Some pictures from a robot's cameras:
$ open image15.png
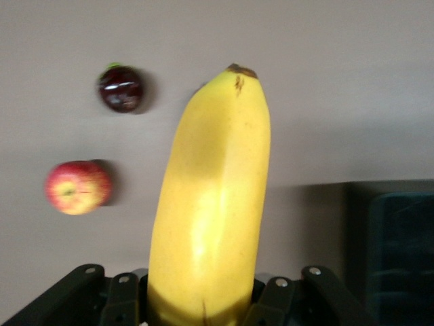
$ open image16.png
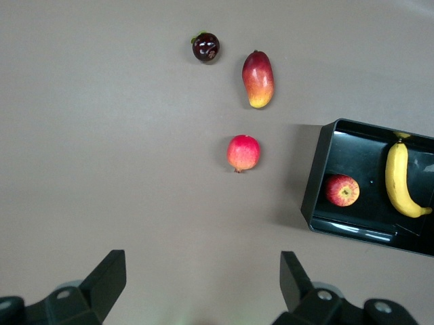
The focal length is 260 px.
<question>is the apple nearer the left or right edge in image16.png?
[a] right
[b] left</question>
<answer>[a] right</answer>
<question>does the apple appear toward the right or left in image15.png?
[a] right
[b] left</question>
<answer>[b] left</answer>
